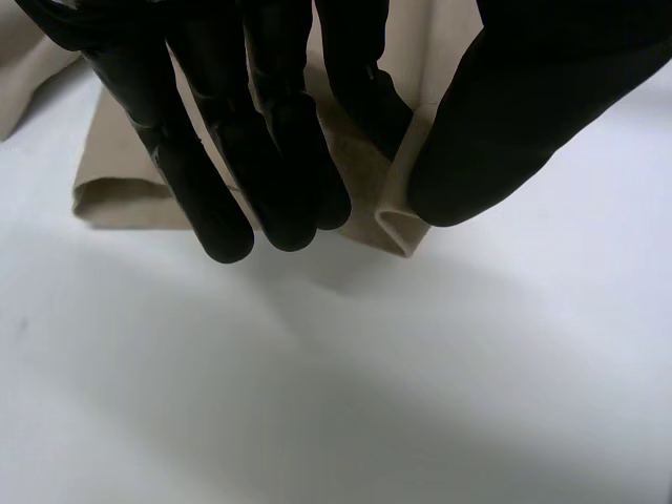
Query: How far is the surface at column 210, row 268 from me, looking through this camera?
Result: 18.4 in
